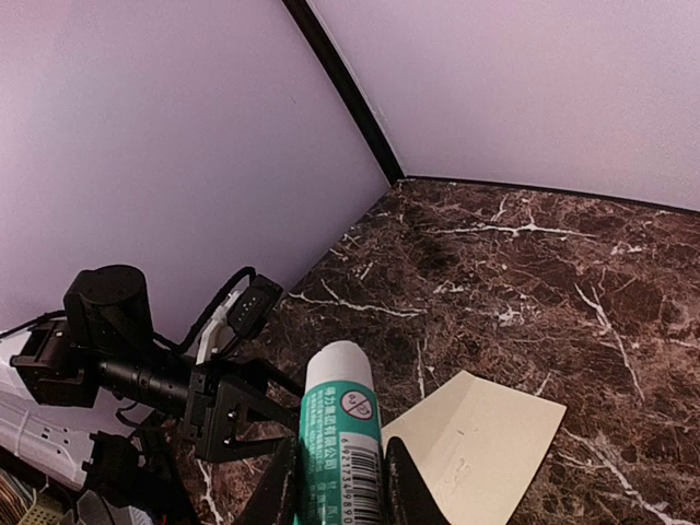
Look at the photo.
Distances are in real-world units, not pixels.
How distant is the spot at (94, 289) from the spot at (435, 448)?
349 mm
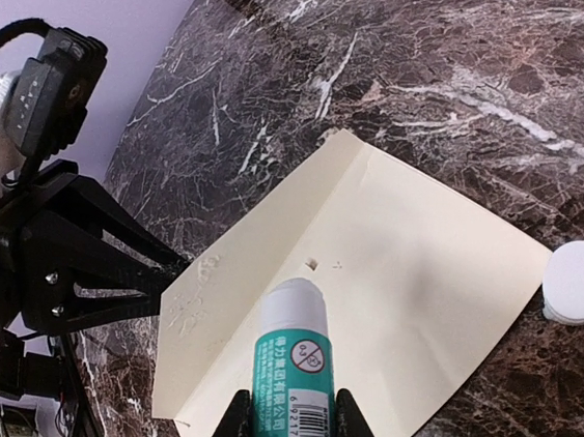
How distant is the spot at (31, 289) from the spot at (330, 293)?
144 mm
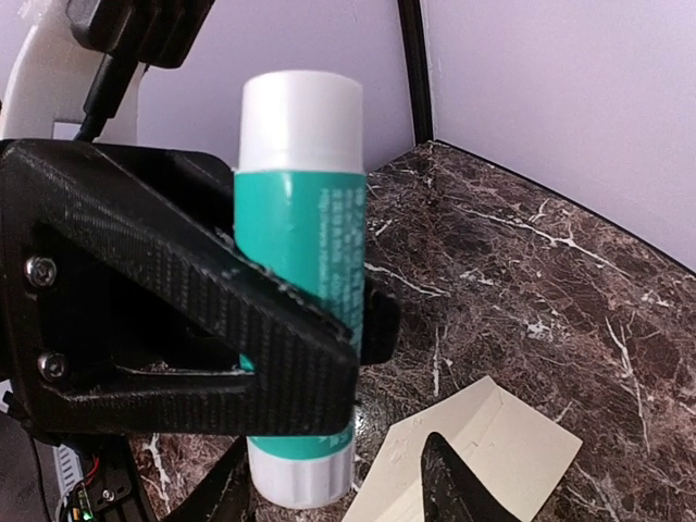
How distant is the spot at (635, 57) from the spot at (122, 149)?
550 mm
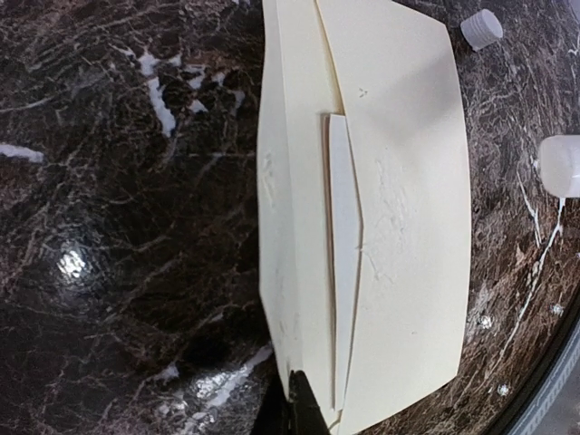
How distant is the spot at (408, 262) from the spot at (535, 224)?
152 mm
